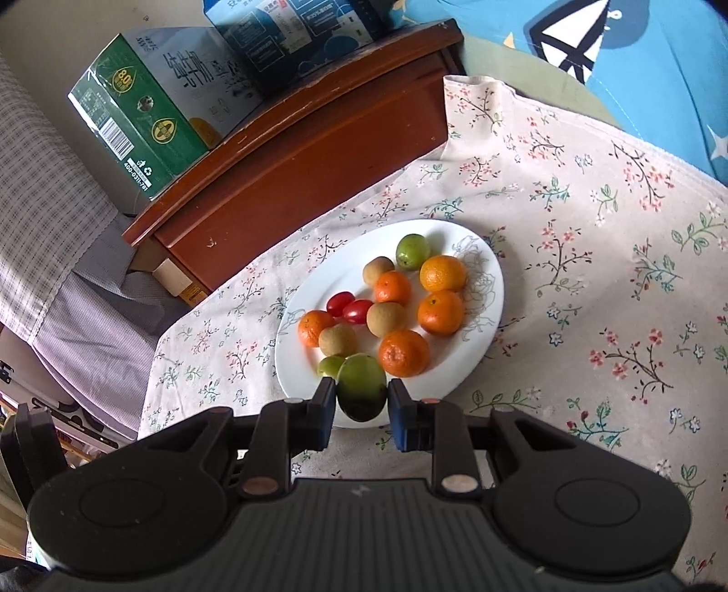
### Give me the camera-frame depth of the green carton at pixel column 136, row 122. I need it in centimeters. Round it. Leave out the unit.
28

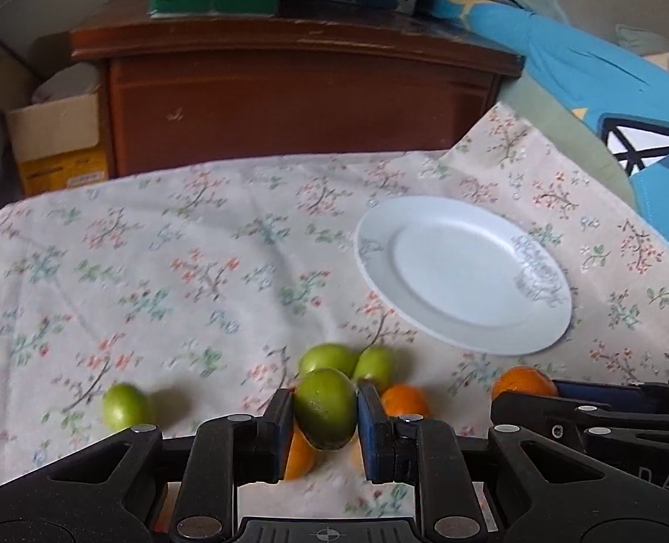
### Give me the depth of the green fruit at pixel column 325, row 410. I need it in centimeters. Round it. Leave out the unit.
14

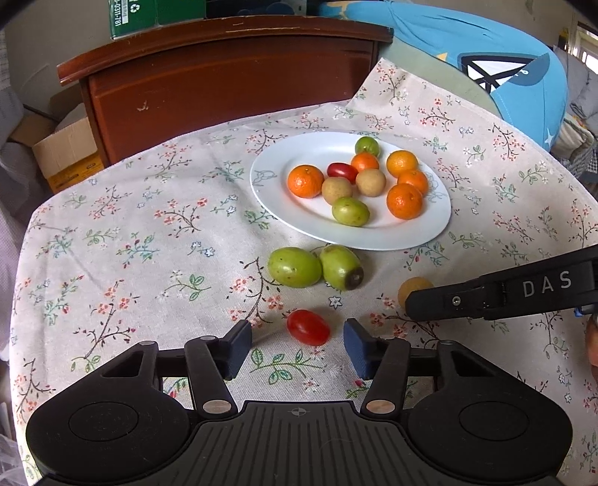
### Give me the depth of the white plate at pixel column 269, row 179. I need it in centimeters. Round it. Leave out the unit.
26

